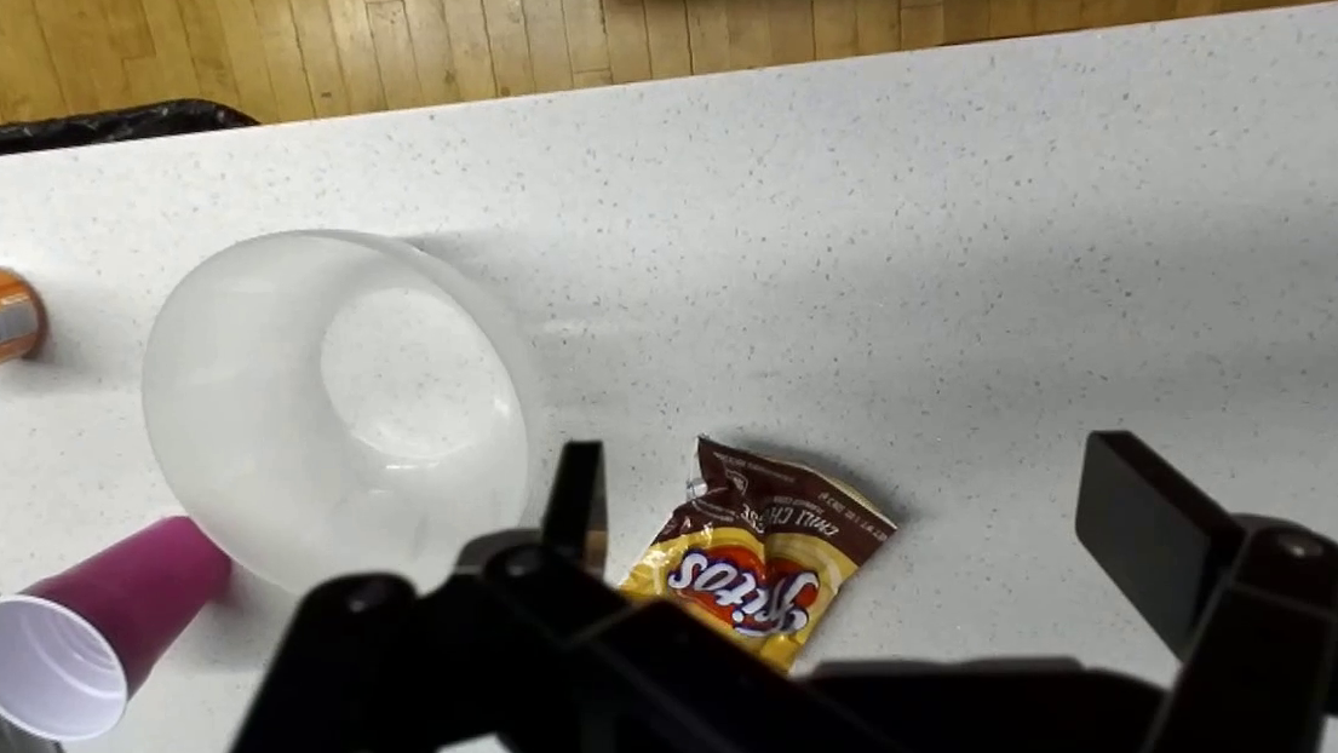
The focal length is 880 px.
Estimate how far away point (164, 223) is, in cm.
50.1
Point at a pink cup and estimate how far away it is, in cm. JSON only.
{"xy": [64, 643], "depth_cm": 50.7}
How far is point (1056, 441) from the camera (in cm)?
48.0
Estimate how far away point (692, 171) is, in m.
0.457
